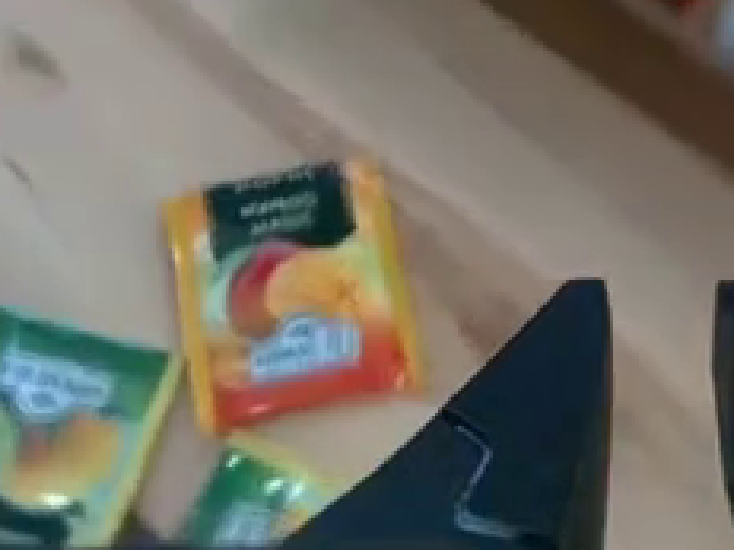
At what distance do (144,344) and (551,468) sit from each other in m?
0.268

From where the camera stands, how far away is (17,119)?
35.2 cm

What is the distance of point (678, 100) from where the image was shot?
324mm

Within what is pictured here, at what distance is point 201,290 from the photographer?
326 millimetres

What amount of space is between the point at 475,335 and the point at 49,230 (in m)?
0.133

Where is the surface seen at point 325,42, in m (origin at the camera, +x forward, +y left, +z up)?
(0.357, 0.013, 0.079)

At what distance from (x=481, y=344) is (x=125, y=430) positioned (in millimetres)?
102

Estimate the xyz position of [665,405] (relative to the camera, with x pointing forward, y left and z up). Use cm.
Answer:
(30.8, -9.0, -4.0)

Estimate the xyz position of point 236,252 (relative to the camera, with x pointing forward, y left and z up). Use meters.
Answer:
(0.329, 0.038, 0.008)

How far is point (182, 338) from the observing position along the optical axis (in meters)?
0.324

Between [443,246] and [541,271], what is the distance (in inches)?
1.26

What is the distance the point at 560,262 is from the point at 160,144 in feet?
0.436

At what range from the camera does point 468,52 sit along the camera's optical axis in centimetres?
35.3

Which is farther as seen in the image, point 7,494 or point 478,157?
point 478,157

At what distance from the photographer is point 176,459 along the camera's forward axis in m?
0.311

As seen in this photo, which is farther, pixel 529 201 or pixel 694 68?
pixel 529 201

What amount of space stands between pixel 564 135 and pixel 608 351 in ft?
0.858

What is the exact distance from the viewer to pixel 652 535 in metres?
0.296

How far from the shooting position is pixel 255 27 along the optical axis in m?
0.360

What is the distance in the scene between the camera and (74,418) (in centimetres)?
31.4

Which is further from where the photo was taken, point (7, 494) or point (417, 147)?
point (417, 147)
